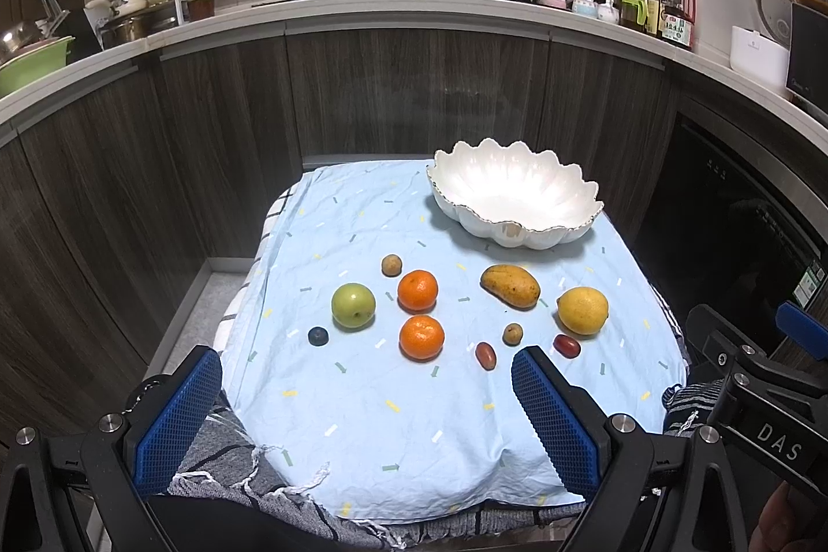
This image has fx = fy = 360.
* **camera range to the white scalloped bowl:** 58.6 cm
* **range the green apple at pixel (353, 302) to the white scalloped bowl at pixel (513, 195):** 38.2 cm
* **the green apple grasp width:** 4.6 cm
